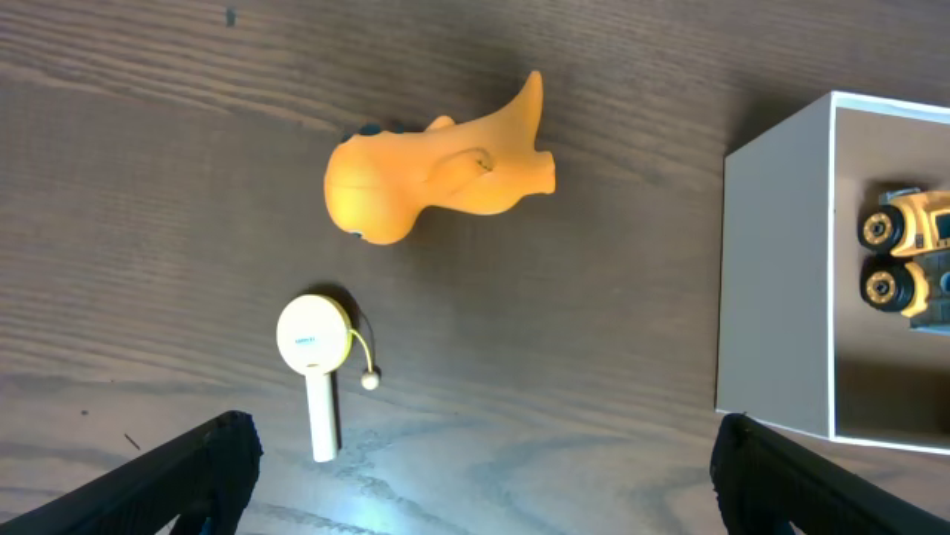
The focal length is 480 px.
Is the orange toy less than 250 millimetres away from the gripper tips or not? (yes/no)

yes

